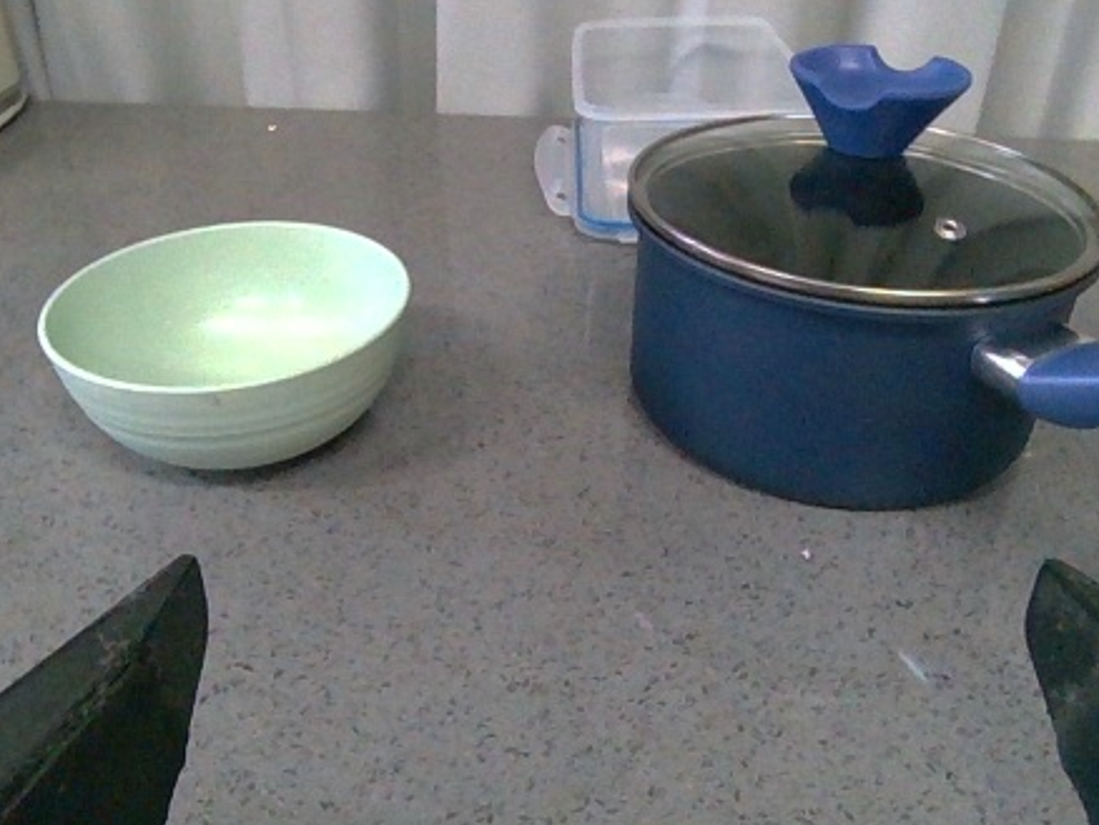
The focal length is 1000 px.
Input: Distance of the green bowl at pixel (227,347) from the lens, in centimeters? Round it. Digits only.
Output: 42
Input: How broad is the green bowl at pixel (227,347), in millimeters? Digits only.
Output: 124
